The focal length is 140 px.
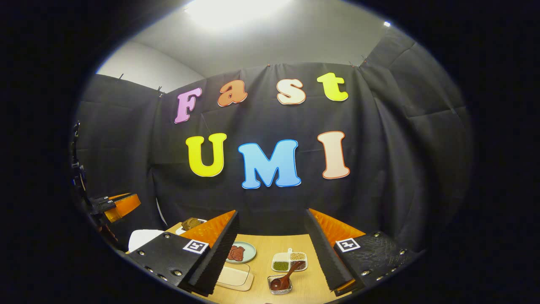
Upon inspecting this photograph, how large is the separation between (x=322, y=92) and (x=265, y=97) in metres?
0.425

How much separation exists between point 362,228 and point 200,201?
1137mm

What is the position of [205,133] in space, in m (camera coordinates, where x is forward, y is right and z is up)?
(0.867, -0.464, 0.161)

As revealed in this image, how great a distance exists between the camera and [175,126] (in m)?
0.883

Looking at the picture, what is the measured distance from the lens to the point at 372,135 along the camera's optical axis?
715 mm

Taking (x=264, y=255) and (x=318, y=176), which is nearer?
(x=264, y=255)

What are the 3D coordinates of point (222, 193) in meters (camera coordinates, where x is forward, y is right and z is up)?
(0.823, -0.319, -0.296)

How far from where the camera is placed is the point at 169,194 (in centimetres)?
83.8

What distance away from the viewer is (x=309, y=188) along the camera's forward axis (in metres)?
0.771

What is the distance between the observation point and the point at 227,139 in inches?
33.98

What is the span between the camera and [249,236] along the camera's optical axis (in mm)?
717

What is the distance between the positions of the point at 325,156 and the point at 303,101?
1.458 feet

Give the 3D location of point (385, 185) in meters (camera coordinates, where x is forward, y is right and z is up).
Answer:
(0.598, 0.710, -0.226)

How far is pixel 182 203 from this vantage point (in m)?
0.825

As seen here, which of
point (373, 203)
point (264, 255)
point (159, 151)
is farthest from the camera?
point (159, 151)

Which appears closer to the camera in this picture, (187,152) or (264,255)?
(264,255)

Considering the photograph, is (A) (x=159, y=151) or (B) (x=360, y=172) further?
(A) (x=159, y=151)

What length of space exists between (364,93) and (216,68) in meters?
2.217

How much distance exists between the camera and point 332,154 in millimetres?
770

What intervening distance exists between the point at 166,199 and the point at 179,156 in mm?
466

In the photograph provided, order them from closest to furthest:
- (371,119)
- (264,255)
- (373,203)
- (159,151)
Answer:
(264,255) → (373,203) → (371,119) → (159,151)

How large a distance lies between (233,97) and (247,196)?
2.589 ft

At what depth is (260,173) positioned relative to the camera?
0.814 meters
